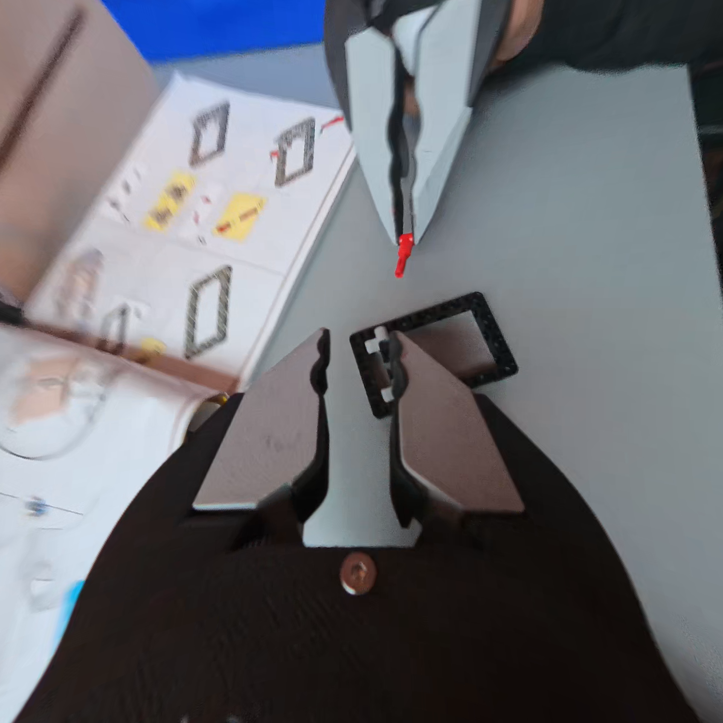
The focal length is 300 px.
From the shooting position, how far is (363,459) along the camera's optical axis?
179mm

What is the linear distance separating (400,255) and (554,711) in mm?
171

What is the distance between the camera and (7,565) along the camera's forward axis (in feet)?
0.547

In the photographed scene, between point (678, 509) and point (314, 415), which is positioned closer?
point (314, 415)

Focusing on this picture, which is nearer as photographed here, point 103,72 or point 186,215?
point 186,215

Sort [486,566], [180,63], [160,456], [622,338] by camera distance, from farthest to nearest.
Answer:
[180,63] → [622,338] → [160,456] → [486,566]

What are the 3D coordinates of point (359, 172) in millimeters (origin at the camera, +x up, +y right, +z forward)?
(147, -1, 235)

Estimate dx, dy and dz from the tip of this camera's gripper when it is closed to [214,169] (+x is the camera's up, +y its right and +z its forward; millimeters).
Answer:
(142, -120, 96)

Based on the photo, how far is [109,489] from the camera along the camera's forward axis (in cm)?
15.7

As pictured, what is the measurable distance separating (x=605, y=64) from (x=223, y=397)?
1.194 feet

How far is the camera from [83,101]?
300 mm

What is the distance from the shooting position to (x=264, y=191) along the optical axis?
0.775 ft

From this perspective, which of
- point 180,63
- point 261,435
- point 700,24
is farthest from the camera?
point 180,63

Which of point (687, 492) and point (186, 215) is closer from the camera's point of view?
point (687, 492)

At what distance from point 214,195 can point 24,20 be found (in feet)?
1.301

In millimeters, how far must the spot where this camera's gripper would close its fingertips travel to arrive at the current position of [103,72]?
412

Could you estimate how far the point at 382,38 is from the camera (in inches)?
5.86

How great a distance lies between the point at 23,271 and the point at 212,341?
19.3cm

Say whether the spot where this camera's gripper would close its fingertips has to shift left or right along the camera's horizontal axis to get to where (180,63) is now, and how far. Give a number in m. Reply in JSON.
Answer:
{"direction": "left", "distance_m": 0.177}

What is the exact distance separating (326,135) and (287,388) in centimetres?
24.1

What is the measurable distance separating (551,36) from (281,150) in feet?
0.688

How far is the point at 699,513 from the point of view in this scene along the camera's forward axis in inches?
5.94

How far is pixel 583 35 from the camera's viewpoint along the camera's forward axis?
0.211m

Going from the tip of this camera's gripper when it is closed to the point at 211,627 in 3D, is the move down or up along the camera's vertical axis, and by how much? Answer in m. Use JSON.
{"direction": "down", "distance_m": 0.054}

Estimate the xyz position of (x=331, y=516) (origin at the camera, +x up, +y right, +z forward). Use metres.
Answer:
(-0.089, -0.017, 0.173)

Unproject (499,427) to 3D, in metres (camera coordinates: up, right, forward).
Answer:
(-0.018, 0.038, 0.082)

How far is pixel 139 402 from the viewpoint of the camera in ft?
0.520
